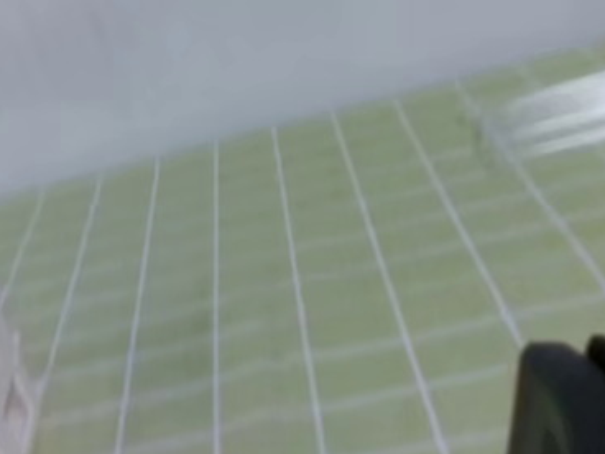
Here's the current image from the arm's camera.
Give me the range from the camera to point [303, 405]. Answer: 45.1 cm
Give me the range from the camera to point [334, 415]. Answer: 44.0 cm
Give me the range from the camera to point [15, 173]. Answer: 79.0 cm
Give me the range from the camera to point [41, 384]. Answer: 51.9 cm
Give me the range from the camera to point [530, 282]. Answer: 50.2 cm
